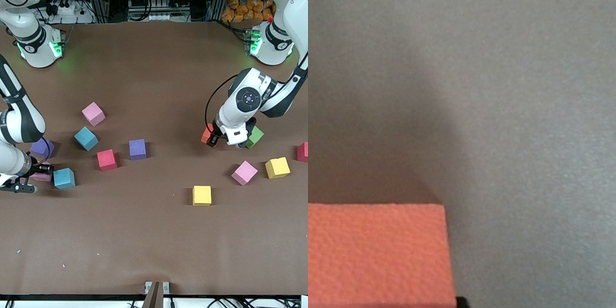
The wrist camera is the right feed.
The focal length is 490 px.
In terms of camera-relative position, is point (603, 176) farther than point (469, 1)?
Yes

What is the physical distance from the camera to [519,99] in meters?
0.165

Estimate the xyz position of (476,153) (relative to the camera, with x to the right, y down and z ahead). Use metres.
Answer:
(0.004, 0.000, 0.169)

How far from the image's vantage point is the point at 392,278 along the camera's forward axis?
0.129 meters

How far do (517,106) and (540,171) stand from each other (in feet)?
0.079

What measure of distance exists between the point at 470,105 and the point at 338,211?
0.057 m

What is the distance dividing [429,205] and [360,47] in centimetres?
5.9

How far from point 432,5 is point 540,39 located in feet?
0.116

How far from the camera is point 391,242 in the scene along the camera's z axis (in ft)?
0.483

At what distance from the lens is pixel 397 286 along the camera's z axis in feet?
0.411

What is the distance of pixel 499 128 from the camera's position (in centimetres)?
16.7

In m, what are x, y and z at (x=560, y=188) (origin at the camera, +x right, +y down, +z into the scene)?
(0.033, 0.012, 0.176)

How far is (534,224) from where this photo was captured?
17.9 cm

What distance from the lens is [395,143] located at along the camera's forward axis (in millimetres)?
166

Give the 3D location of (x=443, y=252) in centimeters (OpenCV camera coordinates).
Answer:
(-0.6, 2.8, 14.3)

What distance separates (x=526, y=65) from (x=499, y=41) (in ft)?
0.038

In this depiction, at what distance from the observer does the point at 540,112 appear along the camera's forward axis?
0.167 meters

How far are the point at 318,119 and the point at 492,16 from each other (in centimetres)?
6.6

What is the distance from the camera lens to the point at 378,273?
0.131m
